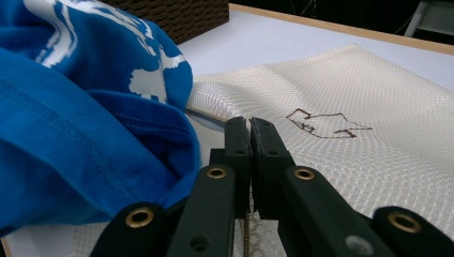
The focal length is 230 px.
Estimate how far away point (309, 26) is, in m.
0.429
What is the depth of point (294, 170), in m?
0.073
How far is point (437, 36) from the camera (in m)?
1.283
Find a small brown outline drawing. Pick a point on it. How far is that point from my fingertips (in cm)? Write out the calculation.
Where the fingertips would meet: at (244, 141), depth ≈ 11.2 cm
Small brown outline drawing: at (306, 127), depth ≈ 23.4 cm
Forward = object depth - fingertip depth = 23.4 - 11.2 = 12.2 cm
Right of the fingertips ≈ 7.2 cm
Down from the fingertips ≈ -0.7 cm
Distance = √(forward² + right² + down²) = √(12.2² + 7.2² + (-0.7)²) = 14.2 cm
